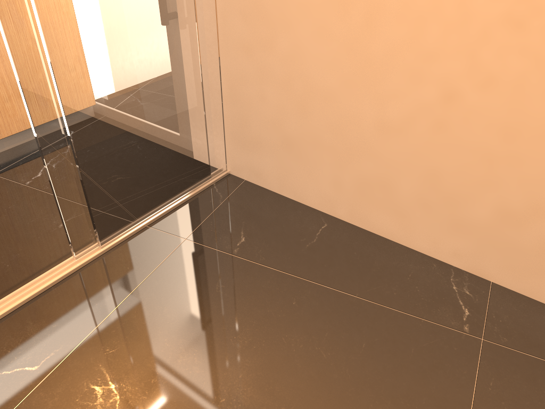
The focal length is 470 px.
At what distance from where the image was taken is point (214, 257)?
2.13m

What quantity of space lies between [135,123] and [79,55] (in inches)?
15.5

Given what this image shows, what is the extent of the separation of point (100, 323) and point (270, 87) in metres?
1.28

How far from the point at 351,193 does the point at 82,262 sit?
1262mm

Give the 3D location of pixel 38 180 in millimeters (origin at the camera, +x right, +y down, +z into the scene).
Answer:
(-1327, -137, 2671)

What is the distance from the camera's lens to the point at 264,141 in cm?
244

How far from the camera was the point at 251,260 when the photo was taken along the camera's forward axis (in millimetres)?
2120

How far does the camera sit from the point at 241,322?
5.99 feet

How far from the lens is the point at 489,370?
5.41 feet

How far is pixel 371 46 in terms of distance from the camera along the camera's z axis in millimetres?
1845

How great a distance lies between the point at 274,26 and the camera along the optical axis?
2073mm

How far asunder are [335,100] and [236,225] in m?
0.77

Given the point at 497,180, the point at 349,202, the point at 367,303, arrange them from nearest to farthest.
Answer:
the point at 497,180, the point at 367,303, the point at 349,202

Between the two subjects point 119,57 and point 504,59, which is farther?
point 119,57

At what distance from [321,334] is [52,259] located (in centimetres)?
125

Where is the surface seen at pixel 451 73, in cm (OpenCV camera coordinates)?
(65, -47, 171)

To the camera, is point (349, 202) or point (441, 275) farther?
point (349, 202)

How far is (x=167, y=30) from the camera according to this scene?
6.64 ft

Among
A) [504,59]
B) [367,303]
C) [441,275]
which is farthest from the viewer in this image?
[441,275]

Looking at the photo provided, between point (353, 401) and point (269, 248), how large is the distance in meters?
0.82

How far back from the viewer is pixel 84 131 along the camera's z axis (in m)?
1.87

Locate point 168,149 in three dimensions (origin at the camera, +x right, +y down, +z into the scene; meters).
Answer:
(-0.50, -0.27, 2.28)
